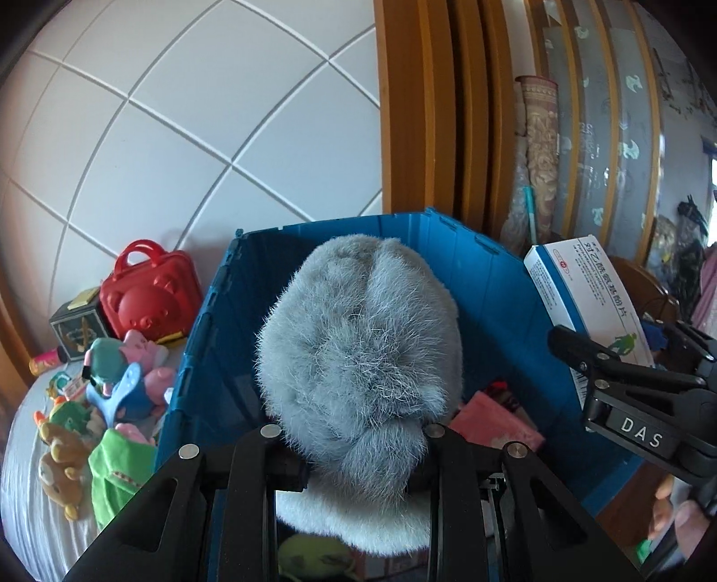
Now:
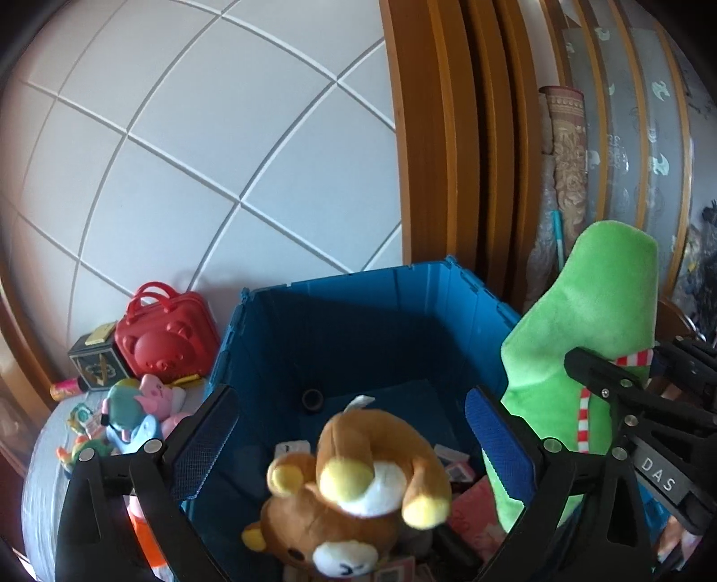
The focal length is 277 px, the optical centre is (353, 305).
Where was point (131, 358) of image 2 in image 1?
[115, 317]
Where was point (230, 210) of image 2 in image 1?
[221, 172]
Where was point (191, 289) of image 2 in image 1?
[178, 248]
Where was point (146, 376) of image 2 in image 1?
[130, 332]
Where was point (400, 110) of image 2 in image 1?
[385, 89]
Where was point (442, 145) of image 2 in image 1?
[422, 119]
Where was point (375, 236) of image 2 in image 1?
[356, 202]
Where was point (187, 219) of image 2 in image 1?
[179, 179]
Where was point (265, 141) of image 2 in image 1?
[259, 109]
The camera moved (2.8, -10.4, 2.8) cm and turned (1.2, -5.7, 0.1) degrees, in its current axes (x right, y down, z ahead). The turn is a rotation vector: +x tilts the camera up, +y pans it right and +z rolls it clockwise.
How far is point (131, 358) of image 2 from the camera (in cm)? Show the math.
Match in image 1: (115, 317)
Lens distortion: too large to triangulate
Depth ≈ 58.3 cm
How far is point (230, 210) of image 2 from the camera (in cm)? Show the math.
Match in image 1: (221, 172)
Lens distortion: too large to triangulate
Depth ≈ 66.0 cm
